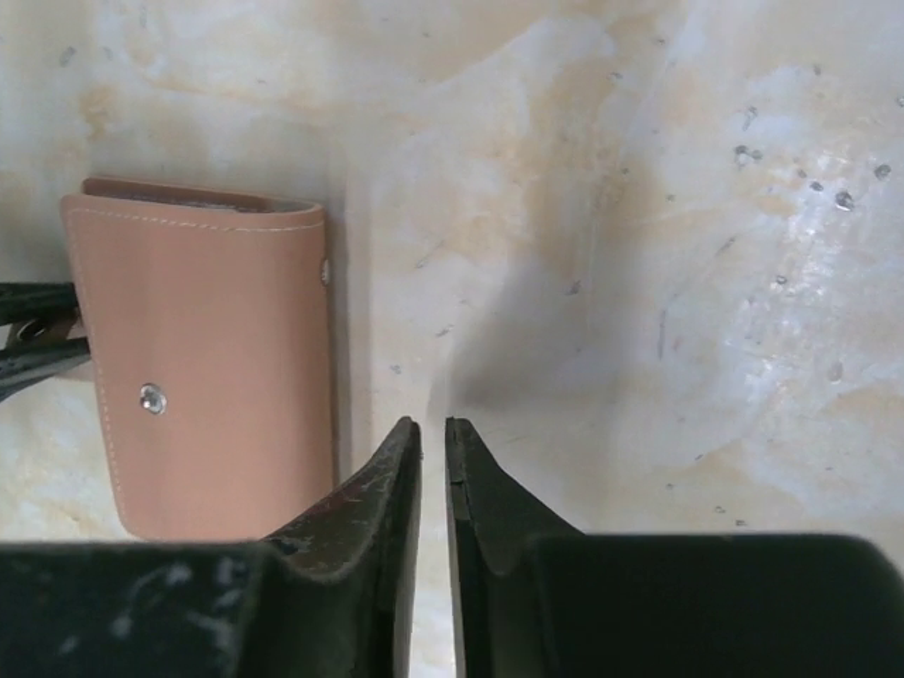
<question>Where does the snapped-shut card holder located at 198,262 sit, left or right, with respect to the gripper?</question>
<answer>I'd say left.</answer>
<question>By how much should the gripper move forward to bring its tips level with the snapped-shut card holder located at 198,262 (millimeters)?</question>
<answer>Close to 28 millimeters.</answer>
